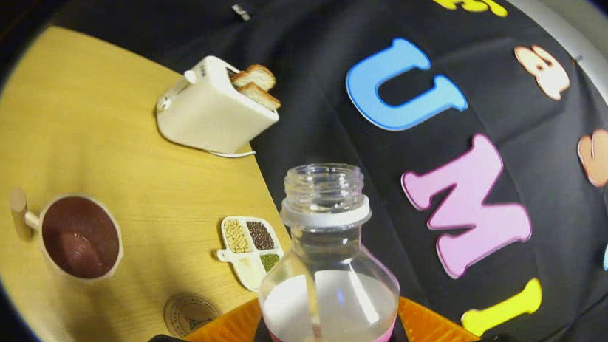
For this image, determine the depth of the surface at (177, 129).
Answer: Estimated at 39.3 cm.
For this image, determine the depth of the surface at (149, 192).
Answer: Estimated at 31.2 cm.
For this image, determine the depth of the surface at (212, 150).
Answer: Estimated at 50.1 cm.
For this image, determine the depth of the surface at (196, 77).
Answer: Estimated at 36.1 cm.
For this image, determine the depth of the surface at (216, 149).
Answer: Estimated at 50.3 cm.
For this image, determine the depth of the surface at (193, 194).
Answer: Estimated at 39.9 cm.
